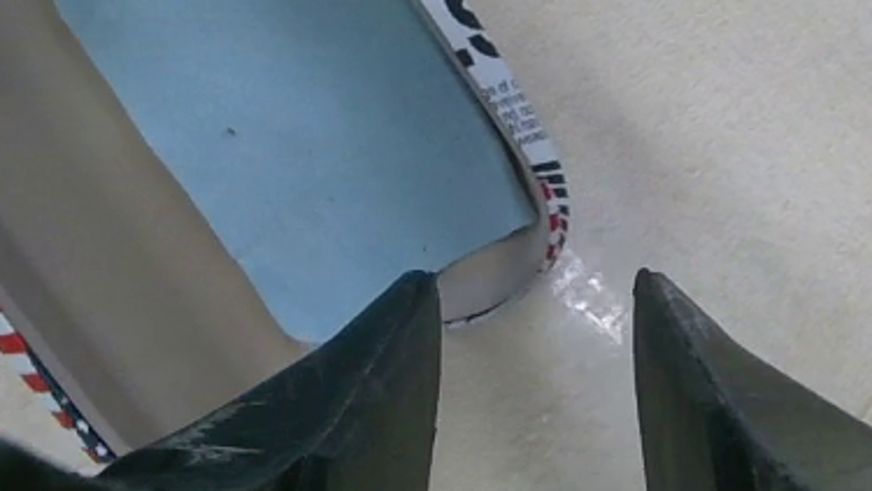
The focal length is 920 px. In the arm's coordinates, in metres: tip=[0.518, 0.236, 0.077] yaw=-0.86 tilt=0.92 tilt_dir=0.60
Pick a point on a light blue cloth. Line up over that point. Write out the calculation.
Light blue cloth: at (242, 15)
Going straight down, the gripper lands at: (498, 268)
Gap right in the picture ≈ -0.052 m
Gap up in the picture ≈ 0.050 m
Picture right, in the arm's axes = (cos(yaw), sin(yaw)) = (cos(-0.86), sin(-0.86)) = (0.652, -0.758)
Picture up, in the arm's axes = (-sin(yaw), cos(yaw)) = (0.758, 0.652)
Move = gap right × picture right + gap up × picture up = -0.052 × (0.652, -0.758) + 0.050 × (0.758, 0.652) = (0.004, 0.072) m
Target = tip + move = (0.518, 0.236) + (0.004, 0.072) = (0.522, 0.308) m
Distance to move = √(0.004² + 0.072²) = 0.072 m
Lined up to begin with (within 0.02 m)? 0.072 ≥ 0.02, so no
